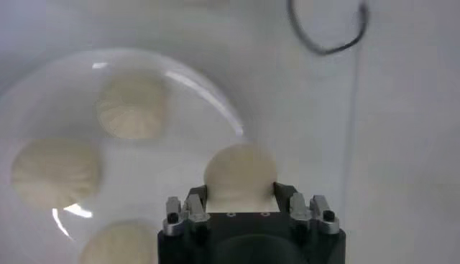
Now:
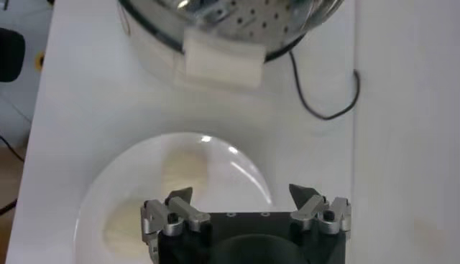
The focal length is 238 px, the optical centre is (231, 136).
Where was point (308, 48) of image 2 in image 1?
out of view
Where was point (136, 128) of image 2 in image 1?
[65, 38]
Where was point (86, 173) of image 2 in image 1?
out of view
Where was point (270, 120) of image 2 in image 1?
[251, 47]
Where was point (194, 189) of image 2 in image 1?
[145, 125]
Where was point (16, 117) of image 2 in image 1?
out of view
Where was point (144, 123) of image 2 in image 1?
[76, 31]
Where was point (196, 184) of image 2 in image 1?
[148, 119]
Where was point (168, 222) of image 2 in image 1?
on the gripper
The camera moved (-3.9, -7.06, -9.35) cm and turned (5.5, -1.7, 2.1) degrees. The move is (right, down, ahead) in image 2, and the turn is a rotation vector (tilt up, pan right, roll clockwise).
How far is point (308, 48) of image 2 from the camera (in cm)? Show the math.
Match in image 1: out of view, so can't triangulate
Depth by eye ≈ 50.7 cm
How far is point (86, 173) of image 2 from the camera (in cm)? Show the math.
Match in image 1: out of view, so can't triangulate
Depth by eye ≈ 36.4 cm
